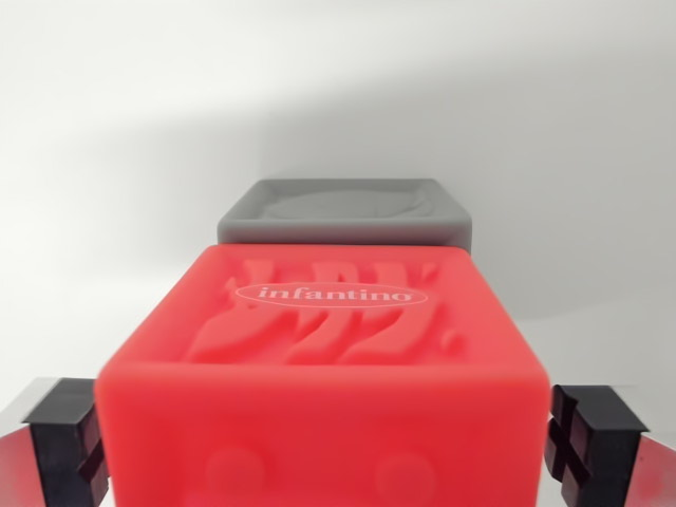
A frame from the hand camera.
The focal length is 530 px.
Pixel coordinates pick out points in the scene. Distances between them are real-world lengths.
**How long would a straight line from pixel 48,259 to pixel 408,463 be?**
145 mm

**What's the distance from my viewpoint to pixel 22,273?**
171 mm

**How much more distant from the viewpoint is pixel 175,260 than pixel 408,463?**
99 mm

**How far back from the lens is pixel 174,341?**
75 mm

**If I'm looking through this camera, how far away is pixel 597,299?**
172 mm

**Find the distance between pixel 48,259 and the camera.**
170 mm

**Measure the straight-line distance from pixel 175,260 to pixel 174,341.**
99 mm

